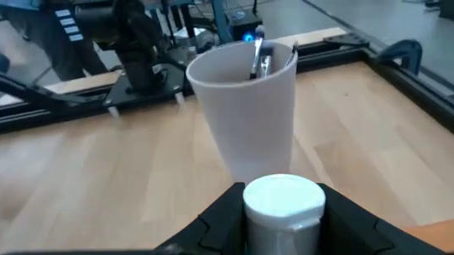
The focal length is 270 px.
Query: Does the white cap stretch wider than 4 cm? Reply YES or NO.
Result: NO
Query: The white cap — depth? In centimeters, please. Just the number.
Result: 8.7
